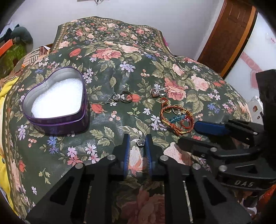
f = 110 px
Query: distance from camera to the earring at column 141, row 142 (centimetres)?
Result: Looks like 11.9 cm.
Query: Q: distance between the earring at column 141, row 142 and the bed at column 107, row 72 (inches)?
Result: About 4.9 in, straight-line.
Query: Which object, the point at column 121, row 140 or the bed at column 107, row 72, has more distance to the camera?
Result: That would be the bed at column 107, row 72.
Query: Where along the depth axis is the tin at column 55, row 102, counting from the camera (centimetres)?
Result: It's about 9.8 cm away.
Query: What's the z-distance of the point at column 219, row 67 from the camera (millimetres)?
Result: 1286 mm.
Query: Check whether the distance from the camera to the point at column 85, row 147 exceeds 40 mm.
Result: yes
